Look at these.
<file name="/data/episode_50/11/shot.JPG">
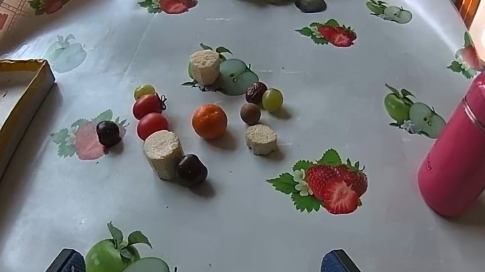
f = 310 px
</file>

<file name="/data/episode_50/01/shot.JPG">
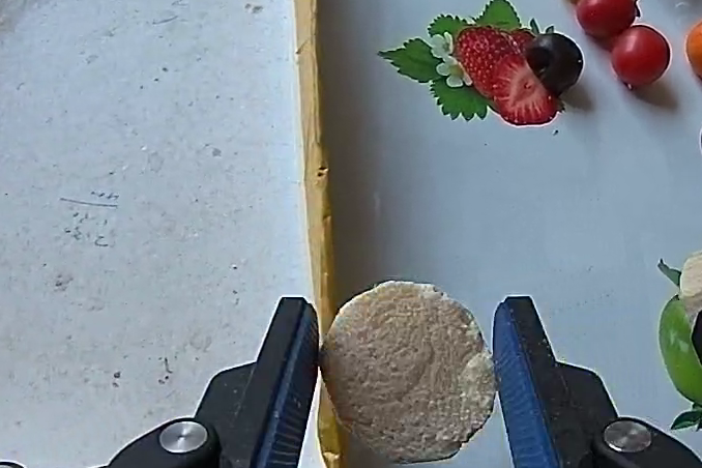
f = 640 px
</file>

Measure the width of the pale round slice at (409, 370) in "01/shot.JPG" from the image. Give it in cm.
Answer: 3.2cm
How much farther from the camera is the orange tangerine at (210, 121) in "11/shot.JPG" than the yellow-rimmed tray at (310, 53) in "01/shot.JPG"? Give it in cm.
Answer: 7.0cm
